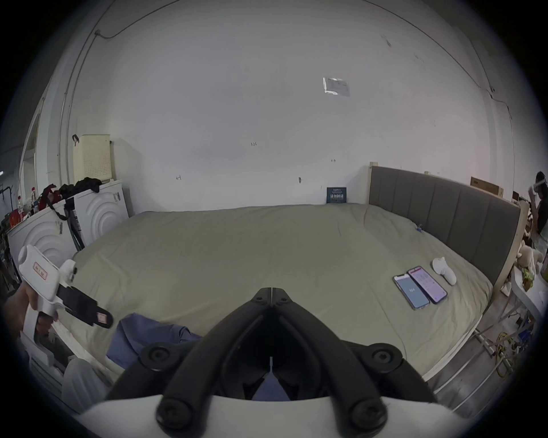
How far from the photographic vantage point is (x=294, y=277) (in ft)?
1.512

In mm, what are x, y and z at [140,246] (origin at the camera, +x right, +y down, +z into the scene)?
(-653, 131, 609)

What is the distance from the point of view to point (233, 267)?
0.505 meters

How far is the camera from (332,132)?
1.088 m

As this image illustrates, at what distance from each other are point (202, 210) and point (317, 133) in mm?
1095

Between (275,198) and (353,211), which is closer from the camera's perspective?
(353,211)

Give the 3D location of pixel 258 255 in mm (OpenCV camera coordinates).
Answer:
(-55, 131, 571)

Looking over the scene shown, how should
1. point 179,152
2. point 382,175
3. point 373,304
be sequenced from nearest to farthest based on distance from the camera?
1. point 373,304
2. point 382,175
3. point 179,152

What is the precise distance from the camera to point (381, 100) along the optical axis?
96.7cm

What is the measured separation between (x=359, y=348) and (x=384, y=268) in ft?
1.734

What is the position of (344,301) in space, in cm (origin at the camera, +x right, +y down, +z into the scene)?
(18.0, 21.2, 35.9)

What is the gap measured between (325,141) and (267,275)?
108.3 centimetres

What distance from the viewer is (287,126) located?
3.503ft

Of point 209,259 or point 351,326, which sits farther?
point 209,259

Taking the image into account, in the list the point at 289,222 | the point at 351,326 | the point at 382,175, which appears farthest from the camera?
the point at 382,175

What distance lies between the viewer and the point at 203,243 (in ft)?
2.132

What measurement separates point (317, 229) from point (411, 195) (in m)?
0.595

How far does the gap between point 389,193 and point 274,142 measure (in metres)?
0.883

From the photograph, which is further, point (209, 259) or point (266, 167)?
point (266, 167)

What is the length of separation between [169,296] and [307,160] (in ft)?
3.851

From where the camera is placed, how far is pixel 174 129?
1.017 m

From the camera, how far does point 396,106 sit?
0.975 metres

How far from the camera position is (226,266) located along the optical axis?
20.05 inches
